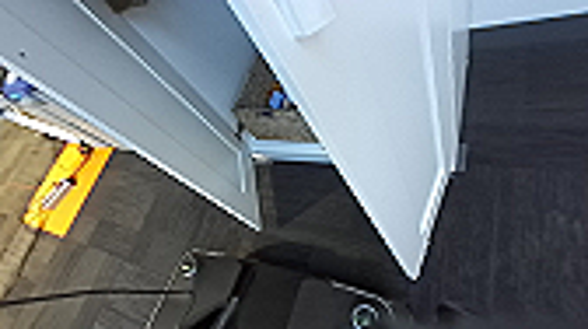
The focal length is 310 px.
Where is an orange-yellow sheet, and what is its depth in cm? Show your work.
Position in the image: (54, 222)
Edge pixels: (42, 228), (83, 155)
Size in the image = sqrt((83 - 42)^2 + (228 - 155)^2) = 84 px
Actual size ≈ 51.3 cm
Distance from the camera = focal length * actual size / size in the image = 310 * 51.3 / 84 = 189.3 cm
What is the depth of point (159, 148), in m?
0.80
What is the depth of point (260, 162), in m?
1.39
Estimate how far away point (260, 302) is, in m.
0.83
